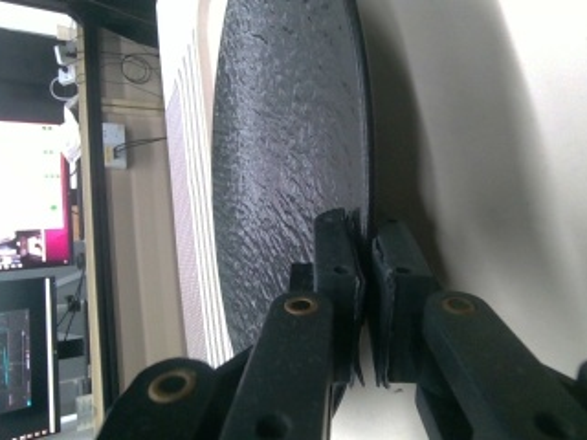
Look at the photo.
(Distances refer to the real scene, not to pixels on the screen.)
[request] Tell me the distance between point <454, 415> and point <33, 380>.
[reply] 1.91 m
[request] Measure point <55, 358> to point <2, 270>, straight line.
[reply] 0.40 m
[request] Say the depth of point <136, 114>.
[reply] 1.60 m
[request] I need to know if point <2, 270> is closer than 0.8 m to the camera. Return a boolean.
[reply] false
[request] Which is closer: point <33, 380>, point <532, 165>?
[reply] point <532, 165>
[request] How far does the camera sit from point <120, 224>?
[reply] 1.48 m
